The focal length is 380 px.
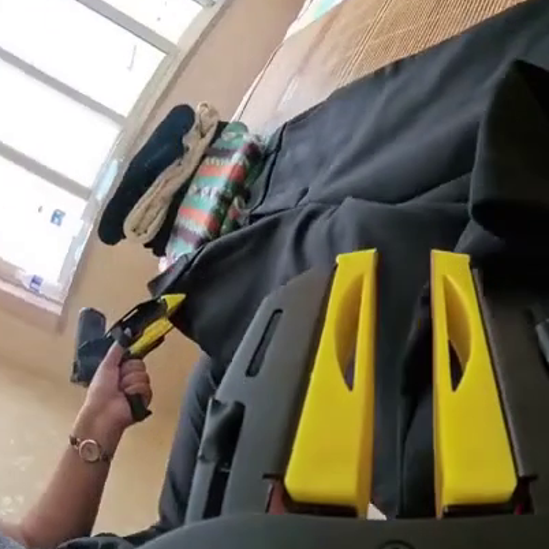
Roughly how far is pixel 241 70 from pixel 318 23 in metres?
0.761

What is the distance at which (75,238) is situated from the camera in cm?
159.7

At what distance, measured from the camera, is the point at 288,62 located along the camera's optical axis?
3.138 ft

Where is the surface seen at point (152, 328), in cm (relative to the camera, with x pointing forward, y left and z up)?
(54.1, 17.5, -7.4)

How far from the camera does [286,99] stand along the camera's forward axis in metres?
0.822

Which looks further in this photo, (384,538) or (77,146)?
(77,146)

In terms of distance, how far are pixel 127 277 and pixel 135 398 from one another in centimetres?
122.7

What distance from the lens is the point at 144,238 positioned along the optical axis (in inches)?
34.72

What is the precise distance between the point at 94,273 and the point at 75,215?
0.274 meters

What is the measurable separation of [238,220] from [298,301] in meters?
0.564

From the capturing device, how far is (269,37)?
1.576 meters

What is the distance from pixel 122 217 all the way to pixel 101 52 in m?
1.202

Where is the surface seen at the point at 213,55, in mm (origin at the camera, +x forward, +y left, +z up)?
(1543, 317, 937)

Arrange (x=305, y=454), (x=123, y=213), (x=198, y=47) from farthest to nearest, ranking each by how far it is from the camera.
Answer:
(x=198, y=47)
(x=123, y=213)
(x=305, y=454)

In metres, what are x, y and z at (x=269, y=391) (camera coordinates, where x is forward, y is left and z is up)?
(0.079, 0.002, -0.024)

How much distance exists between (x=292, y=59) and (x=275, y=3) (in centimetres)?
91.8

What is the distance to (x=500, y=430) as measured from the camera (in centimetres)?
5.9

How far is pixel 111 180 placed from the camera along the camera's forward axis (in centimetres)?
158.1

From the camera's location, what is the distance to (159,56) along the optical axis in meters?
1.644

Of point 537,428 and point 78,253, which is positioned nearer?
point 537,428

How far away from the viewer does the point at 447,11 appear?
400mm

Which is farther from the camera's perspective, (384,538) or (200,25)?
(200,25)

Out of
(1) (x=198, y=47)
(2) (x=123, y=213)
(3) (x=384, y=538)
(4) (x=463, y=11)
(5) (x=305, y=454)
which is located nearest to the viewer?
(3) (x=384, y=538)
